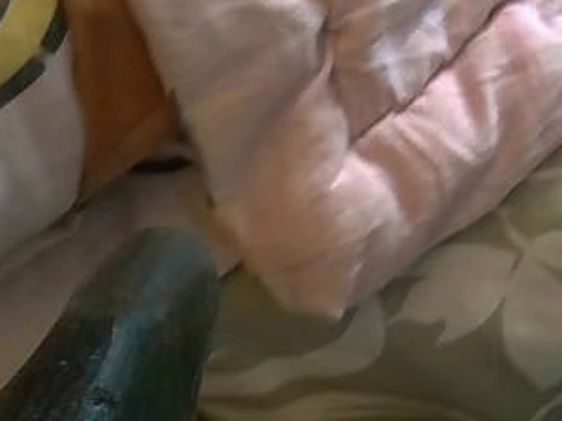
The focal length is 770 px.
- the spot at pixel x=502, y=318 z-depth: 0.259 meters
- farthest of the leaf-patterned sheet near x=508, y=333 and the spot at pixel x=72, y=119: the leaf-patterned sheet near x=508, y=333
- which farther the spot at pixel x=290, y=335 vs the spot at pixel x=448, y=153: the spot at pixel x=290, y=335
- the spot at pixel x=284, y=391 depth: 0.304 meters
- the spot at pixel x=386, y=374 depth (from camera): 0.283 meters
- depth to the spot at pixel x=544, y=215: 0.254 meters
- the leaf-patterned sheet near x=508, y=333–the spot at pixel x=386, y=374 distance: 0.050 meters
